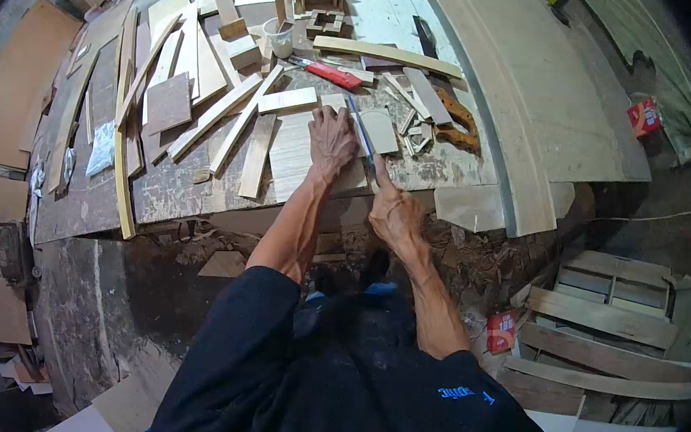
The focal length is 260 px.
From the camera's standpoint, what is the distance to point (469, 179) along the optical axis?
1.746 feet

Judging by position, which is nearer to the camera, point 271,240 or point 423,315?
point 271,240

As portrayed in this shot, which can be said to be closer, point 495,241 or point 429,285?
point 429,285

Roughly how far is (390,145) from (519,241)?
1.394 meters

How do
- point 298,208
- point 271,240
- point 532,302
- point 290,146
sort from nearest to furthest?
1. point 271,240
2. point 298,208
3. point 290,146
4. point 532,302

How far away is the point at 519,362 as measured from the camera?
50.15 inches

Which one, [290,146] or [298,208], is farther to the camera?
[290,146]

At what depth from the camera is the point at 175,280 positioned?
1.266 m

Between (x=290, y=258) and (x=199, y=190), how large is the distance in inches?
12.54

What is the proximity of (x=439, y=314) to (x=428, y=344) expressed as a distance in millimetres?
47

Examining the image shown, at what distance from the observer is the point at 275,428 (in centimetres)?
13.6

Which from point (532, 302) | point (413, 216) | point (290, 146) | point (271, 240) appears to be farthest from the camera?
point (532, 302)

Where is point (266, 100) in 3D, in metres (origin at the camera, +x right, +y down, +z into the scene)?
(-0.160, -0.241, 0.484)

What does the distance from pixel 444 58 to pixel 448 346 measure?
68.9 cm

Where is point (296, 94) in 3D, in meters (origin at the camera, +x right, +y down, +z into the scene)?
(-0.098, -0.249, 0.487)

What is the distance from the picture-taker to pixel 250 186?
48.0cm

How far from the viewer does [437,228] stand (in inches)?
54.47

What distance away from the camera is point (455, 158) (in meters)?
0.536

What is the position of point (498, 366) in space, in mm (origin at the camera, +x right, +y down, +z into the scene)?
(1060, 1002, 1322)

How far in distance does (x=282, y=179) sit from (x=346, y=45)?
0.376 m

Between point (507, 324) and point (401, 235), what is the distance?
1.400m

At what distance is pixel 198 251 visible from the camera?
1.261 m

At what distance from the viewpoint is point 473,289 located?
137.1cm
